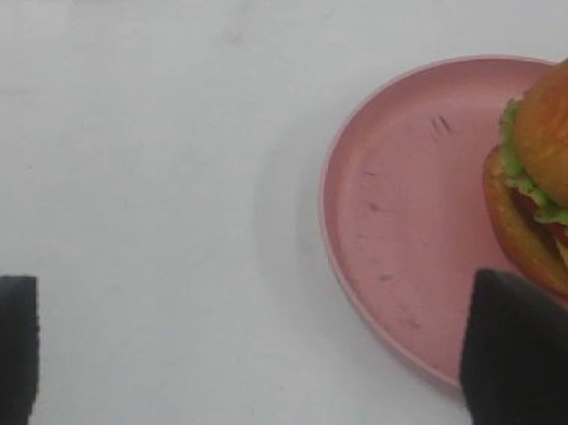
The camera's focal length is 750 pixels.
Please tell me the depth of the plate at pixel 415,238 as seen from the camera. -> 0.388 m
Where along the depth axis is the spot at pixel 367,109, counting from the camera? -> 0.413 m
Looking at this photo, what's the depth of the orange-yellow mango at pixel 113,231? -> can't see any orange-yellow mango
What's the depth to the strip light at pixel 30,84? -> can't see any strip light
